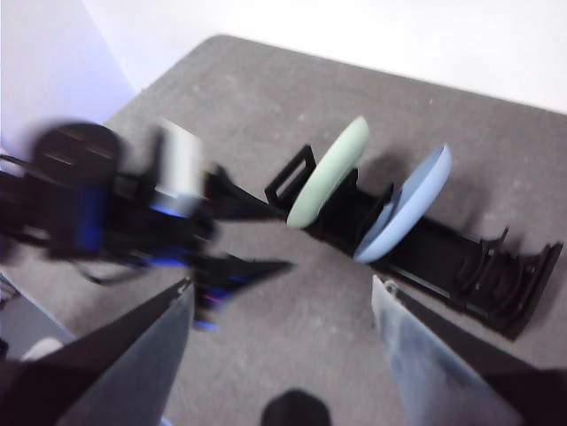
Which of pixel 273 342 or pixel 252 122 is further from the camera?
pixel 252 122

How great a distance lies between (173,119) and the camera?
0.92m

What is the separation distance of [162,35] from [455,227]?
43.57 inches

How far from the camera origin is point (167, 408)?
0.54 m

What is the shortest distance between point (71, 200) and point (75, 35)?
140.8cm

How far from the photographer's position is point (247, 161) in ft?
2.60

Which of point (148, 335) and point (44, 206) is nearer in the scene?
point (148, 335)

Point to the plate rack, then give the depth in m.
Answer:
[479, 266], 0.559 m

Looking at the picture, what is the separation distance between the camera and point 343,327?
0.57 m

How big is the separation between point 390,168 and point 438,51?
0.27 meters

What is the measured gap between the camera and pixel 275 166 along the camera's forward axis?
77.4cm

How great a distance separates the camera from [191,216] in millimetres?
356

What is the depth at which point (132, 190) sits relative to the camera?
1.089 feet

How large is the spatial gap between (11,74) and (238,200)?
132.8 centimetres

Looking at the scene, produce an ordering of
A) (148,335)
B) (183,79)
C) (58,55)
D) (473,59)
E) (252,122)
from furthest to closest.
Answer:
(58,55)
(183,79)
(252,122)
(473,59)
(148,335)

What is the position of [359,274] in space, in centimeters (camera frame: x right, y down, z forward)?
(10.5, 9.6, 61.1)

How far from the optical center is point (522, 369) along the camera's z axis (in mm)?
77

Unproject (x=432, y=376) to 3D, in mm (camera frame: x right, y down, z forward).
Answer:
(34, 39, 95)
